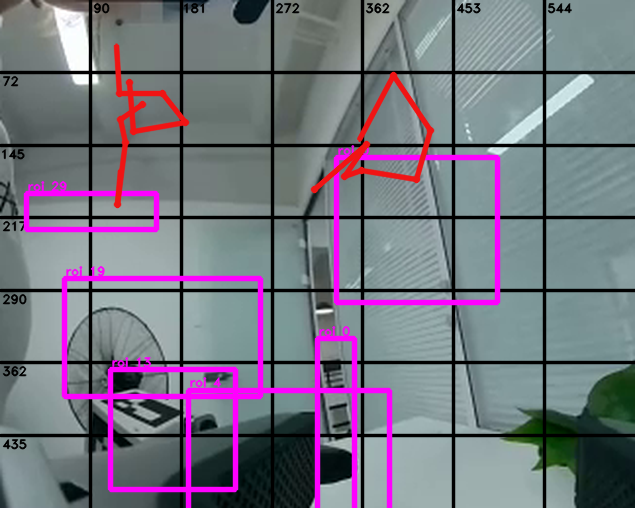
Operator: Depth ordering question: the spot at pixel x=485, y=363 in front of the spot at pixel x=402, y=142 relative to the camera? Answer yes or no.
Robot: Yes.
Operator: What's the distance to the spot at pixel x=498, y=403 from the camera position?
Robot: 52.5cm.
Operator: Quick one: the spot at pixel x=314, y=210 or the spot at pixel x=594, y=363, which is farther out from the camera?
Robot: The spot at pixel x=314, y=210.
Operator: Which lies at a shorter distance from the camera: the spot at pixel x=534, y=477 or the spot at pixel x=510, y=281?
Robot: The spot at pixel x=534, y=477.
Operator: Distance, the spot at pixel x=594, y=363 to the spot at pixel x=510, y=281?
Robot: 24.0cm.
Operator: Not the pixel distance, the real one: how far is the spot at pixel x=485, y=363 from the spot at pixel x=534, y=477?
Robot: 32.1cm.
